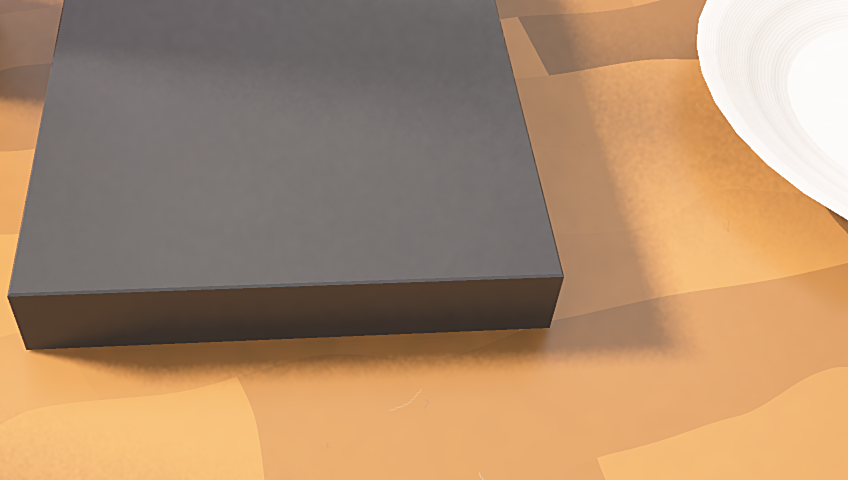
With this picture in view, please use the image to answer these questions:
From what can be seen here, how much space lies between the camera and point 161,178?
1.306 ft

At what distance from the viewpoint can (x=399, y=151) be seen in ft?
1.371

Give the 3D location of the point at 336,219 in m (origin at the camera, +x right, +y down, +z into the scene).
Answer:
(-0.033, -0.008, 0.391)

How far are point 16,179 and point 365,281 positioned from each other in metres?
0.167

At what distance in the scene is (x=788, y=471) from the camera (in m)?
0.374

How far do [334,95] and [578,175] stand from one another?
11.4cm

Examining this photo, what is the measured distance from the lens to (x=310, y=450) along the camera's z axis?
14.34 inches

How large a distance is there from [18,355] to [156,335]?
5.0 centimetres

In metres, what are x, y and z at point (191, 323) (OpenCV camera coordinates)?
(-0.084, 0.030, 0.380)

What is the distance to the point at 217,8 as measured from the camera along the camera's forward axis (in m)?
0.469

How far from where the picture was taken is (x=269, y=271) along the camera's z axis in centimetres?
37.3

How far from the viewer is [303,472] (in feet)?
1.176

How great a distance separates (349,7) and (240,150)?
10.4 centimetres

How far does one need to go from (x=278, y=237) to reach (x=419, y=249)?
52 mm

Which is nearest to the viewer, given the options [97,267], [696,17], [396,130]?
[97,267]

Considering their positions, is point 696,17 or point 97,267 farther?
point 696,17

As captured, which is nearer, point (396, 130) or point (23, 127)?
point (396, 130)

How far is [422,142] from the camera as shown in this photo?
16.63 inches

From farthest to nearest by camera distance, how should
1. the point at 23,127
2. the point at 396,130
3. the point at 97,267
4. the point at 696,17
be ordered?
the point at 696,17 → the point at 23,127 → the point at 396,130 → the point at 97,267

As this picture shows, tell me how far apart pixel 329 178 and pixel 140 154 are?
0.243ft

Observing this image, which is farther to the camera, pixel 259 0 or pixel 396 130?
pixel 259 0

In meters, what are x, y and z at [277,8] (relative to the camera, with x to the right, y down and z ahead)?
(-0.066, -0.105, 0.472)

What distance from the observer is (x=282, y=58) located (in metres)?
0.450
